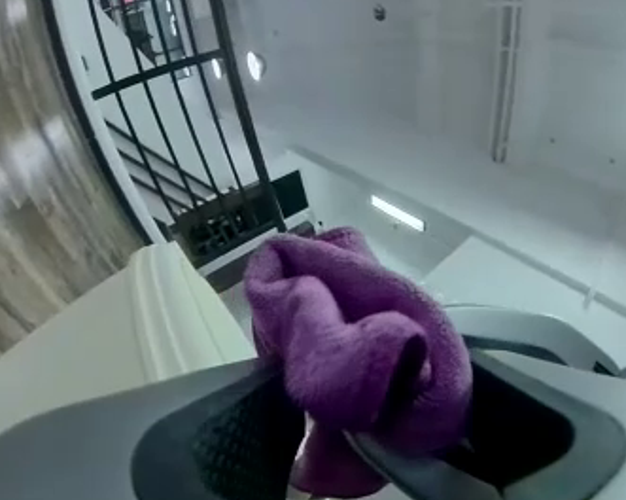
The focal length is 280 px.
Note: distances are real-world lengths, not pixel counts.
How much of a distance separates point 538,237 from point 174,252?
2384 millimetres

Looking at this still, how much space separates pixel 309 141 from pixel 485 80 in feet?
8.390

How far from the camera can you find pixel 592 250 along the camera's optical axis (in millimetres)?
1525

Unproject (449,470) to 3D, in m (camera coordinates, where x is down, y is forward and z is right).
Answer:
(0.076, 0.078, 0.041)

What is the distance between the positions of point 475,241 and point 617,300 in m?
1.122

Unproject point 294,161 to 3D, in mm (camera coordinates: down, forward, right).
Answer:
(-1530, 4955, -365)

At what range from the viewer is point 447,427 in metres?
0.080

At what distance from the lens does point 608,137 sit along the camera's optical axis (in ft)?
5.084

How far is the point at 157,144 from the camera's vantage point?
2.801 metres

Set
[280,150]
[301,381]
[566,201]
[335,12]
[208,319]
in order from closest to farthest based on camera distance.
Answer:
[301,381] < [208,319] < [566,201] < [335,12] < [280,150]

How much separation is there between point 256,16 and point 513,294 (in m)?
6.224

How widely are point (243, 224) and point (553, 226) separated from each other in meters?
3.294

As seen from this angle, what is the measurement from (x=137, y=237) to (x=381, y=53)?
366.0 centimetres

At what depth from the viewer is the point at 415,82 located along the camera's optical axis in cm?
318.4

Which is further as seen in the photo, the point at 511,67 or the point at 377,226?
the point at 377,226

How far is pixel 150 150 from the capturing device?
278.6cm

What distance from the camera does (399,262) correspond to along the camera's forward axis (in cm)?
440.8

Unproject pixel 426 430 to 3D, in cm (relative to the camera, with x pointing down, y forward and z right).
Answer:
(6.0, 8.1, 3.4)

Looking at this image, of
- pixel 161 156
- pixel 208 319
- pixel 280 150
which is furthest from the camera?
pixel 280 150

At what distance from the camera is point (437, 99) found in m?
3.041

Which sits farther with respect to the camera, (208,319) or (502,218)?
(502,218)

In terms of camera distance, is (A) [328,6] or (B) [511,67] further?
(A) [328,6]

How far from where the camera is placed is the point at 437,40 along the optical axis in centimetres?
256.3
